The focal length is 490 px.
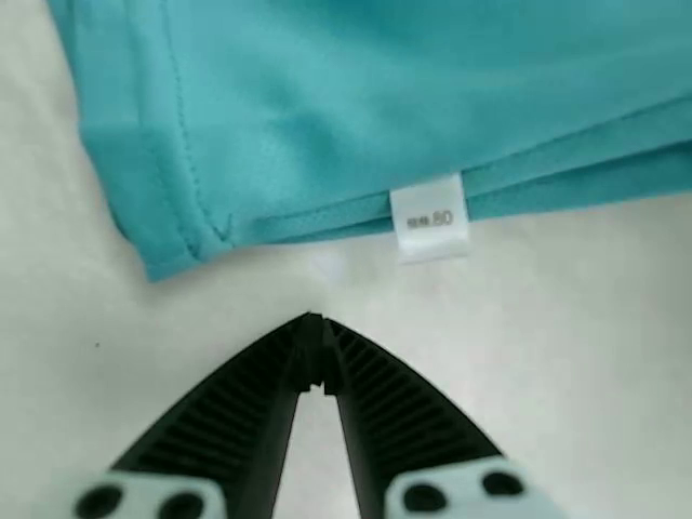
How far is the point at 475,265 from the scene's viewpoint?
0.387 feet

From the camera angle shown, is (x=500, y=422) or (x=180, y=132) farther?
(x=500, y=422)

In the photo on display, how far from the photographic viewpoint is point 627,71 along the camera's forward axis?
9.8 centimetres

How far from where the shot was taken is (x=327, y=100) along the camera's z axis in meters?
0.102

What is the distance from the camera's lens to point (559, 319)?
0.120 meters

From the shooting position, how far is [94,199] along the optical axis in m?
0.121

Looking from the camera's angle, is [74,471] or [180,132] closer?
[180,132]

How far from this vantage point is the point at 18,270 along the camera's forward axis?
0.128 meters

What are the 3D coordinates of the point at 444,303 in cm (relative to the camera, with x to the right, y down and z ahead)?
(2.5, 1.1, 12.1)

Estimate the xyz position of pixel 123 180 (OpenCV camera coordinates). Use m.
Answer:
(-0.048, -0.017, 0.106)

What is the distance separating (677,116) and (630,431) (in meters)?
0.078

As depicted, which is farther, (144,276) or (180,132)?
(144,276)

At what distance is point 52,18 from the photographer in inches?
4.38

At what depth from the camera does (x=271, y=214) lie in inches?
4.18

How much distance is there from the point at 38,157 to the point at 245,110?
0.056m

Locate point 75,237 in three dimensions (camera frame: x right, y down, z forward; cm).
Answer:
(-6.8, -0.6, 12.4)

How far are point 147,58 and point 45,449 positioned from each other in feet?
0.372

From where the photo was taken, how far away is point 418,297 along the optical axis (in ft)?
0.398

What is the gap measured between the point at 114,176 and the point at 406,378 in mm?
77

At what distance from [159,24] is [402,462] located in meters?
0.098

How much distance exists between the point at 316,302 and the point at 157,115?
0.184 ft
